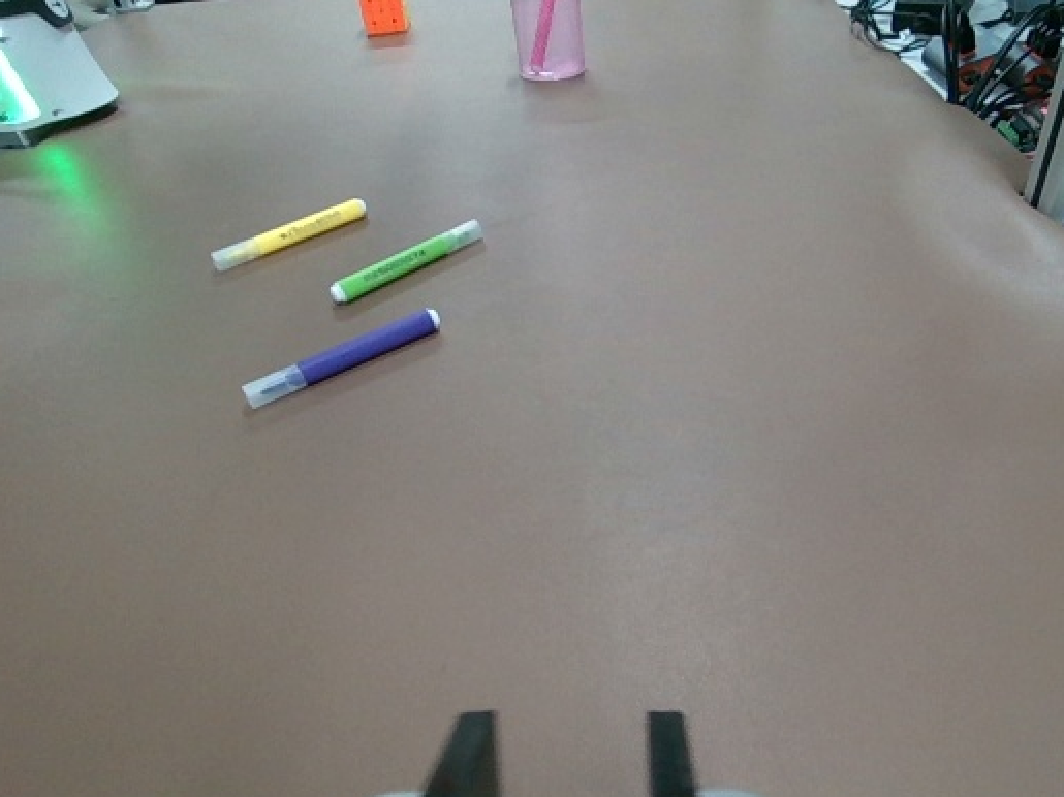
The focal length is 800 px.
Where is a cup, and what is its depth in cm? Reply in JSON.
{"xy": [546, 11], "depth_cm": 87.7}
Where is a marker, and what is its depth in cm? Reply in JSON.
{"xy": [414, 327], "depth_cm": 52.7}
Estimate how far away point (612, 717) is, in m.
0.316
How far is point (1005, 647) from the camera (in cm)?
32.6
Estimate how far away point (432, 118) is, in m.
0.864
